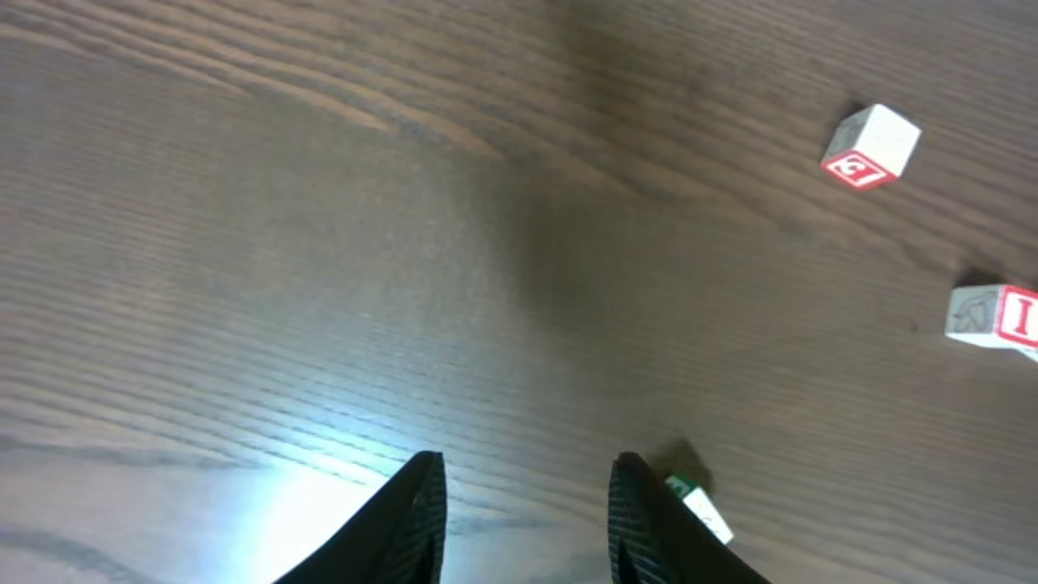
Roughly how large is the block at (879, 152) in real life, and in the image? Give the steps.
Actual size ≈ 4.2 cm
Edges: (837, 127), (904, 167)
Apparent size = √((904 − 837)² + (167 − 127)²) = 78 px
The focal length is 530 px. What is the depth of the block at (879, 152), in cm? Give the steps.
Distance = focal length × actual size / apparent size = 530 × 4.2 / 78 = 28.5 cm
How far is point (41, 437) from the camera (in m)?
0.25
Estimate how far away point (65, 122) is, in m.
0.26
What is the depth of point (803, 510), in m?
0.29
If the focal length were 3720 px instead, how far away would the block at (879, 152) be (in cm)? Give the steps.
Distance = focal length × actual size / apparent size = 3720 × 4.2 / 78 = 200.3 cm
